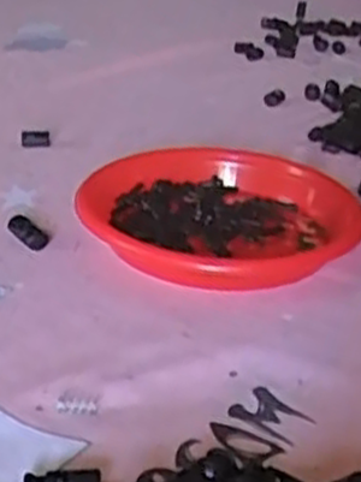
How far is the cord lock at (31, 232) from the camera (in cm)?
50.0
